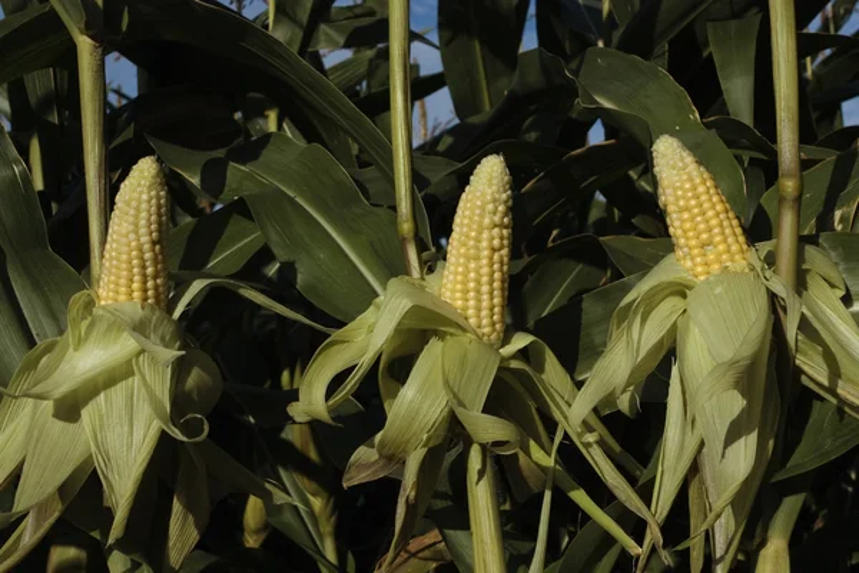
Roughly how long would you say the green husk leaf at [729, 396] is? Roughly is fine. Say it as you would aloud.
one hundred ninety millimetres
Tell me how wide the drooping leaf at [307, 217] is. Roughly is fine. Say it as you would aloud.
ninety-one millimetres
I need the length of the pale green husk at [453, 401]. Roughly is fine. Say it as you would aloud.
two hundred forty-nine millimetres
Of the pale green husk at [453, 401] and the drooping leaf at [307, 217], which is a longer way from the camera?
the drooping leaf
How far are the drooping leaf at [307, 217] and the thin stalk at [93, 145] from each other? Roughly is fine. Say it as you would aloud.
two hundred forty-five millimetres
